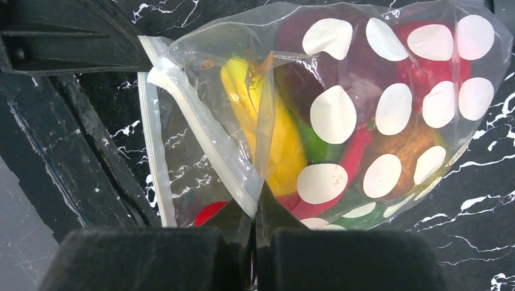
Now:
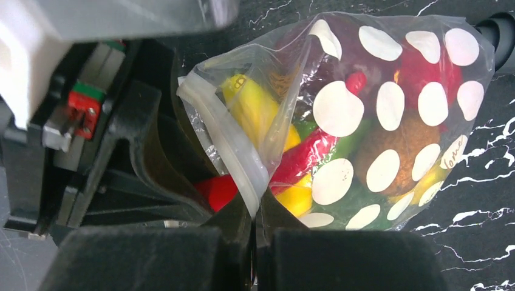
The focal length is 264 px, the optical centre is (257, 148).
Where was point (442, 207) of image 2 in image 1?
[447, 195]
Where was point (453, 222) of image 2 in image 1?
[462, 210]
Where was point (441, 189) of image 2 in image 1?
[443, 177]
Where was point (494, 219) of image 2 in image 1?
[506, 203]
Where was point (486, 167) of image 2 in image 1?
[489, 149]
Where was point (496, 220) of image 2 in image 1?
[509, 205]
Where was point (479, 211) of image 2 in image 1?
[488, 196]
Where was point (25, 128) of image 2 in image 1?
out of view
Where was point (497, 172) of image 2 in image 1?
[502, 153]
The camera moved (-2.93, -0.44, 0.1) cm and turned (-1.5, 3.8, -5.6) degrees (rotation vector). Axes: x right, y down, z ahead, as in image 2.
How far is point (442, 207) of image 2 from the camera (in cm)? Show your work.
In image 1: (447, 195)
Lens distortion: small
With the camera's turn undone = (447, 195) rotated by (1.5, -3.8, 5.6) degrees = (416, 203)
Disparity in x = 416 - 442 = -26 px
Pixels from centre = 416 - 257 = 159 px
Depth = (focal length * move right - pixels from centre * move ahead) / disparity = (264 * (-2.93) - 159 * 0.1) / (-26) = (-773.52 - 15.9) / (-26) = -789.42 / (-26) = 30.4 cm
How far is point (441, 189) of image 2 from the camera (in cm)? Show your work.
In image 1: (443, 177)
Lens distortion: small
With the camera's turn undone = (443, 177) rotated by (1.5, -3.8, 5.6) degrees = (414, 185)
Disparity in x = 414 - 441 = -27 px
Pixels from centre = 414 - 257 = 157 px
Depth = (focal length * move right - pixels from centre * move ahead) / disparity = (264 * (-2.93) - 157 * 0.1) / (-27) = (-773.52 - 15.7) / (-27) = -789.22 / (-27) = 29.2 cm
